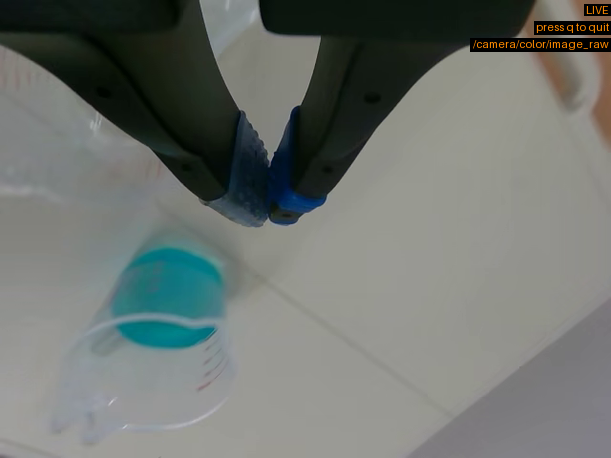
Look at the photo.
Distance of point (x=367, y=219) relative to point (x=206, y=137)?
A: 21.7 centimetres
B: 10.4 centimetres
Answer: A
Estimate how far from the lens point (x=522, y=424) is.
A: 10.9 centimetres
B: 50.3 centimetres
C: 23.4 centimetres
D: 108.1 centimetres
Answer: B
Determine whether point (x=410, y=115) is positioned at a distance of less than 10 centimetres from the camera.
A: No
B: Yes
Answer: A
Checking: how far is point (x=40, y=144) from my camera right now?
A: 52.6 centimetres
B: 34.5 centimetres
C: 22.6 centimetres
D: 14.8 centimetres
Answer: C
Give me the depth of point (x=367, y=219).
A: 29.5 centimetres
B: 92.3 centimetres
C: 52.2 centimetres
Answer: A
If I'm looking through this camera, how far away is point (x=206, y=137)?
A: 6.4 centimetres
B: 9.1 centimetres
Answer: B
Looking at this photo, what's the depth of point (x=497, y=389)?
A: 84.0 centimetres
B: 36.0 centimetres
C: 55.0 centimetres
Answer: C
